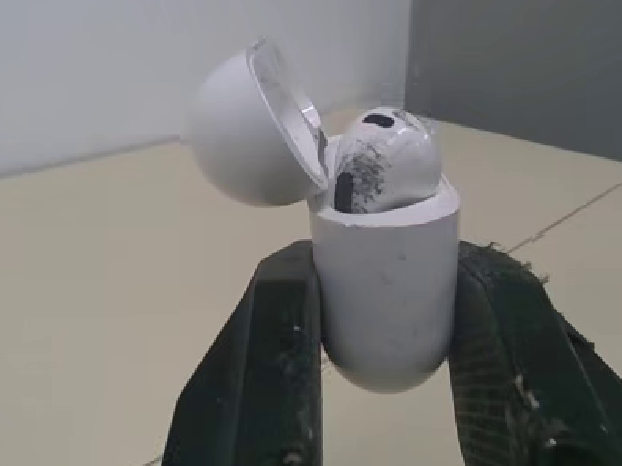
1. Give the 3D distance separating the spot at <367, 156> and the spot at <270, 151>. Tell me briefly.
Somewhere around 0.5 inches.
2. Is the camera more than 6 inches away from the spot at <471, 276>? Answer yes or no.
No.
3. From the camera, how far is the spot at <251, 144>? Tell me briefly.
2.8 inches, roughly.
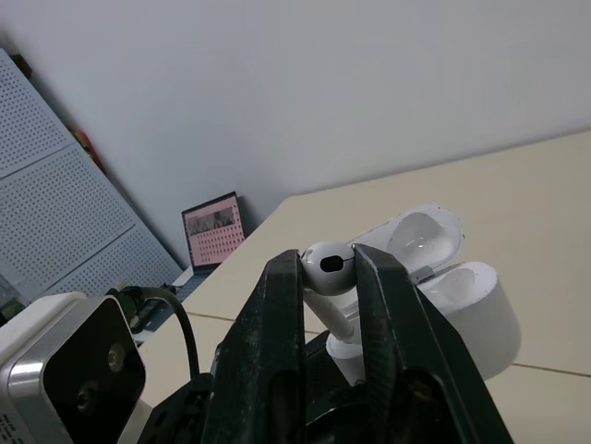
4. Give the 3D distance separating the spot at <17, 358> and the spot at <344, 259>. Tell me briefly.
Somewhere around 3.7 inches.
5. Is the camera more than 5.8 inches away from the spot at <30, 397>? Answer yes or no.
No.
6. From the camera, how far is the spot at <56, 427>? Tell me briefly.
3.8 inches, roughly.
